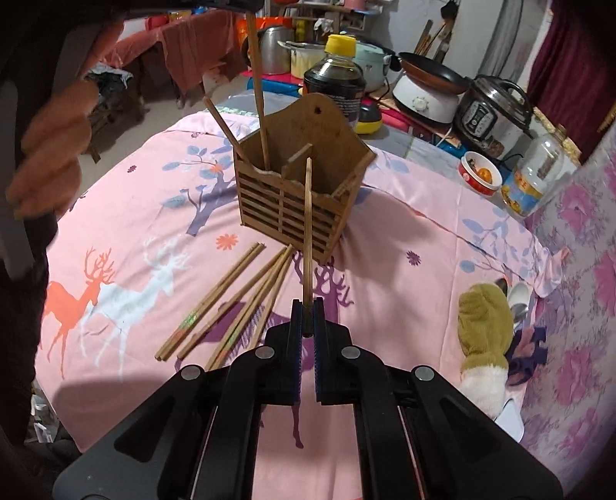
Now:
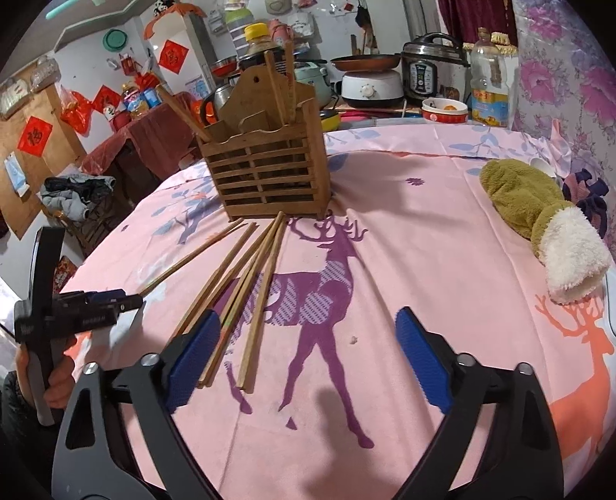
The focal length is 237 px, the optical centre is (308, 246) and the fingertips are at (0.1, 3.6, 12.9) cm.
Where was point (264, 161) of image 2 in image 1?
[292, 208]
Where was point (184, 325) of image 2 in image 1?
[188, 330]
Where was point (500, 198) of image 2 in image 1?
[463, 320]
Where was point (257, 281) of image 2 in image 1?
[257, 312]
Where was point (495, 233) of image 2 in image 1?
[444, 339]
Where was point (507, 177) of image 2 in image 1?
[479, 311]
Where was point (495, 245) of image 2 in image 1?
[437, 349]
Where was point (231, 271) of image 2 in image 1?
[238, 293]
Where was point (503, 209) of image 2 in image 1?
[461, 327]
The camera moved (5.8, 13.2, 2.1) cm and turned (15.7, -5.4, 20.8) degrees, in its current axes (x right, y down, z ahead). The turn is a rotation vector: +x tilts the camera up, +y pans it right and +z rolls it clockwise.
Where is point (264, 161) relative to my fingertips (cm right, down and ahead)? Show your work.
Same point in image 1: (292, 208)
Lens distortion: small
Corrected for the turn = (292, 208) rotated by (-15.7, 5.4, -20.8) degrees = (313, 276)
Disparity in y = 276 - 161 = 115 px
Pixels from centre = 276 - 246 = 30 px
Depth = (focal length * move down - pixels from centre * move ahead) / disparity = (237 * 13.2 - 30 * 2.1) / 115 = (3128.4 - 63) / 115 = 3065.4 / 115 = 26.7 cm
Right of the camera ≈ -5.3 cm
Down from the camera ≈ -10.1 cm
From the fingertips = (right, down, depth) - fingertips = (-5.3, -10.1, 26.7) - (0.1, 3.6, 12.9) = (-5.4, -13.7, 13.8) cm
Between the fingers? no
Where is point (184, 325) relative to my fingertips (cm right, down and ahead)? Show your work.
Same point in image 1: (188, 330)
Lens distortion: too large to triangulate
Estimated depth ≈ 20.0 cm
Right of the camera ≈ -12.2 cm
Down from the camera ≈ 7.8 cm
From the fingertips = (right, down, depth) - fingertips = (-12.2, 7.8, 20.0) - (0.1, 3.6, 12.9) = (-12.3, 4.2, 7.1) cm
Between the fingers? no
